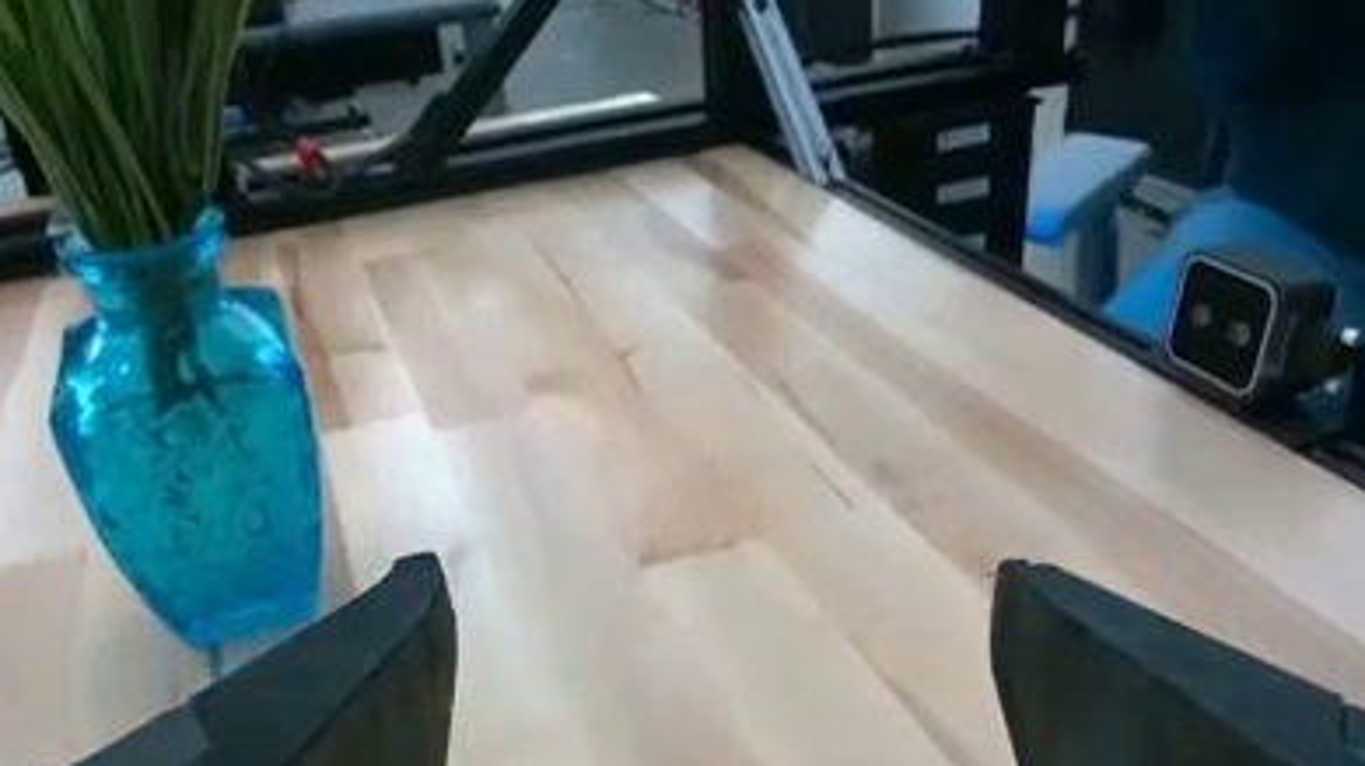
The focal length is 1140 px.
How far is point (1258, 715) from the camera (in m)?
0.073
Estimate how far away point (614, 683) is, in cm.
32.5
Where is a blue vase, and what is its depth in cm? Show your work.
Position in the image: (176, 410)
Edges: (62, 453), (311, 411)
Span in the image = √((311 - 62)² + (453 - 411)²) = 253 px
True span ≈ 6.8 cm
Depth = focal length × true span / span in the image = 1140 × 6.8 / 253 = 30.6 cm
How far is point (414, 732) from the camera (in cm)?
9.1
